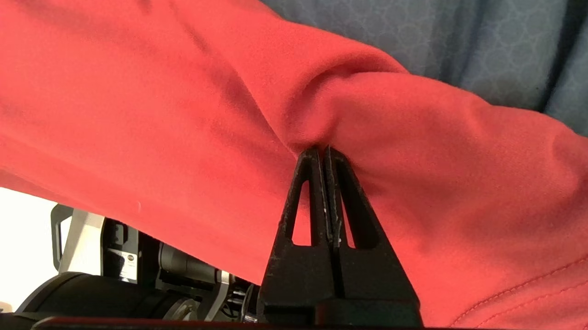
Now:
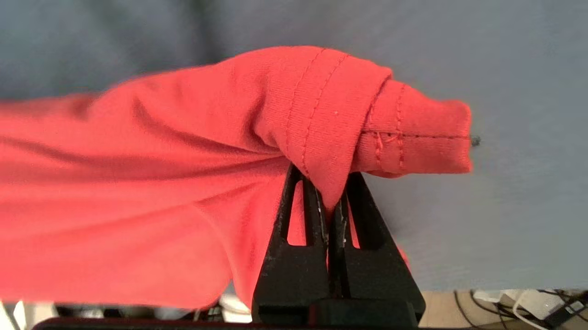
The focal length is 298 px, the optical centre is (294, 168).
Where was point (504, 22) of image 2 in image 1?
out of view
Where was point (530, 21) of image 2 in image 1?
out of view
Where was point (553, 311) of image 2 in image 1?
out of view
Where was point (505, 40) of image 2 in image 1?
out of view
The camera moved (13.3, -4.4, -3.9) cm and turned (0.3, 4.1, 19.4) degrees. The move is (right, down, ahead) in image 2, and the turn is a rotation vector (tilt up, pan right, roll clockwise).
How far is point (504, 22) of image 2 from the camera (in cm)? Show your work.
In image 1: out of view, so can't triangulate
Estimated depth ≈ 12.7 cm
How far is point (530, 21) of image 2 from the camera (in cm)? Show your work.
In image 1: out of view, so can't triangulate
Estimated depth ≈ 12.7 cm
